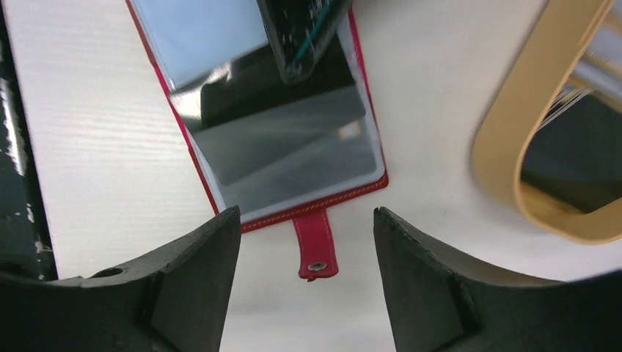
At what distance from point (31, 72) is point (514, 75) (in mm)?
249

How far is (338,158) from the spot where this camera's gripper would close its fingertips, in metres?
0.038

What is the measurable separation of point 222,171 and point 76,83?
0.083 meters

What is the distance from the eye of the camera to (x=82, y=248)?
0.588 ft

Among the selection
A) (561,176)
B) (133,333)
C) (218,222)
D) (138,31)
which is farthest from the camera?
(561,176)

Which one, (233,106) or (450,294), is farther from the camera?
(233,106)

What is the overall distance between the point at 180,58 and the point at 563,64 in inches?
7.13

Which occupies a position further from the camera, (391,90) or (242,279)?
(242,279)

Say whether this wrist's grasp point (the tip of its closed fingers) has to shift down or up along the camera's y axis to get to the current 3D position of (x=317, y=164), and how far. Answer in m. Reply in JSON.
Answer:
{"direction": "up", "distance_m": 0.023}

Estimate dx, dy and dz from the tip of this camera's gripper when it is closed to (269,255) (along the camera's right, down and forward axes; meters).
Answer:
(-0.023, 0.032, 0.048)

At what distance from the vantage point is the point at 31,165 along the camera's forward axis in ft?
0.533

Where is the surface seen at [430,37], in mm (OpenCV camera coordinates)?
(66, -77, 173)

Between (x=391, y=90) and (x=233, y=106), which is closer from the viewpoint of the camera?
(x=233, y=106)

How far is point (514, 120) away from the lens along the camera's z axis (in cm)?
16.3

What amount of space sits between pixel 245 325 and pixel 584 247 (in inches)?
9.97

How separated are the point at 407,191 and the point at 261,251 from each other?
0.098 meters

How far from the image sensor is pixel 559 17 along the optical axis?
0.160 meters

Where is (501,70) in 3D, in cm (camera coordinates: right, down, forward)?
(11.3, -6.2, 18.5)

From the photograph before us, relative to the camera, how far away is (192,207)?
182 mm

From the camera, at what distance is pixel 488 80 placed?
0.185m

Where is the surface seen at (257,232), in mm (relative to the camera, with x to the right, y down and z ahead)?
(-32, 34, 192)

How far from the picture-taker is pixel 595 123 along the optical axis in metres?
0.152

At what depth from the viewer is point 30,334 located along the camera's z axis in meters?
0.042

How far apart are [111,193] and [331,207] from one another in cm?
12.5

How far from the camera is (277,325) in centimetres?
21.4

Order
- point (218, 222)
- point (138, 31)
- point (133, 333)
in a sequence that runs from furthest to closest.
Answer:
1. point (138, 31)
2. point (218, 222)
3. point (133, 333)

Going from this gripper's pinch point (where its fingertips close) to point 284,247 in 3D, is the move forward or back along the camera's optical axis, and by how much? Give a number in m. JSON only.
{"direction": "forward", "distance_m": 0.048}
